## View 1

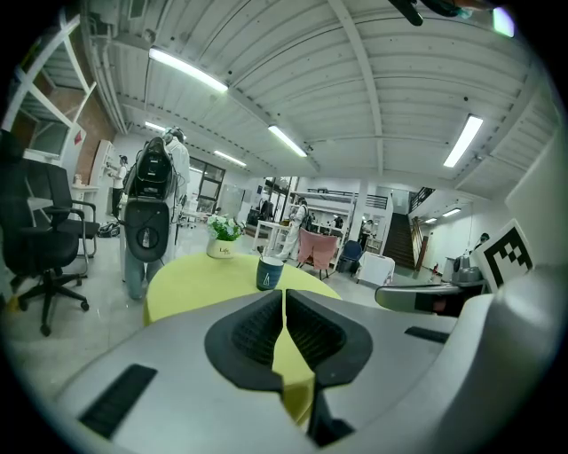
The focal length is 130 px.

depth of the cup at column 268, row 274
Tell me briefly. About 0.38 metres from the camera.
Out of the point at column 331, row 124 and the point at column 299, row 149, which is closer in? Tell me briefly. The point at column 331, row 124, it seems.
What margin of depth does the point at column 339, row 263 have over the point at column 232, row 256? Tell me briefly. It's 2.61 metres deeper.
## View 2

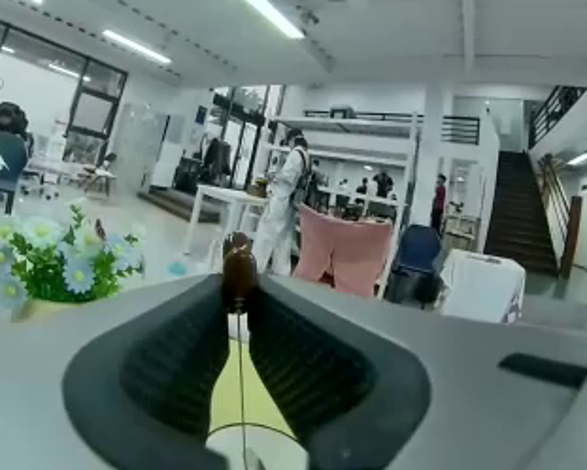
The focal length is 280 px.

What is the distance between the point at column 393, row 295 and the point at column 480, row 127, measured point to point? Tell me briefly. Best guess: 3.44 metres.
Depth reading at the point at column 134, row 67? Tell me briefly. That's 3.68 metres.
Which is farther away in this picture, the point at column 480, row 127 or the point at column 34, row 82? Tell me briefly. The more distant is the point at column 480, row 127.
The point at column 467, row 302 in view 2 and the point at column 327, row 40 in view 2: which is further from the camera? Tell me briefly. The point at column 327, row 40 in view 2 is the more distant one.
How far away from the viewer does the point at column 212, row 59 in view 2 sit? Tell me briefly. 4.10 metres from the camera.
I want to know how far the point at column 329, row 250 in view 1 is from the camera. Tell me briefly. About 2.10 metres from the camera.
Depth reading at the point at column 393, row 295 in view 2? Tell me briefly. Somewhere near 3.21 metres.
